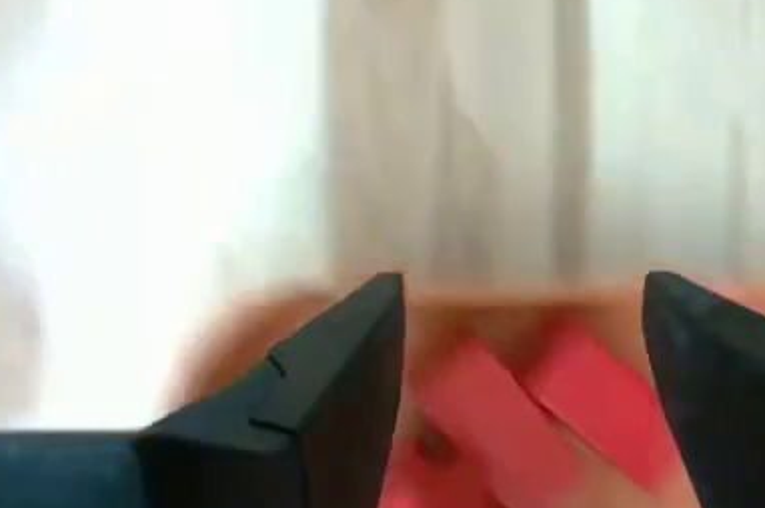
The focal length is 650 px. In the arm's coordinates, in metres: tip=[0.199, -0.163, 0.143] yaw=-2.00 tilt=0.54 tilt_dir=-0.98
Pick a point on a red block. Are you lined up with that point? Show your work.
Red block: pixel (583, 385)
Spot straight below the gripper: (381, 283)
Gap right in the picture ≈ 0.065 m
Gap up in the picture ≈ -0.035 m
Picture right, in the arm's axes = (cos(yaw), sin(yaw)) = (cos(-2.00), sin(-2.00)) = (-0.416, -0.909)
Picture up, in the arm's axes = (-sin(yaw), cos(yaw)) = (0.909, -0.416)
Move = gap right × picture right + gap up × picture up = 0.065 × (-0.416, -0.909) + (-0.035) × (0.909, -0.416) = (-0.059, -0.045) m
Goal = tip + move = (0.199, -0.163) + (-0.059, -0.045) = (0.140, -0.208) m
Length of the move = √((-0.059)² + (-0.045)²) = 0.074 m
Lined up (within 0.02 m)? 0.074 ≥ 0.02, so no
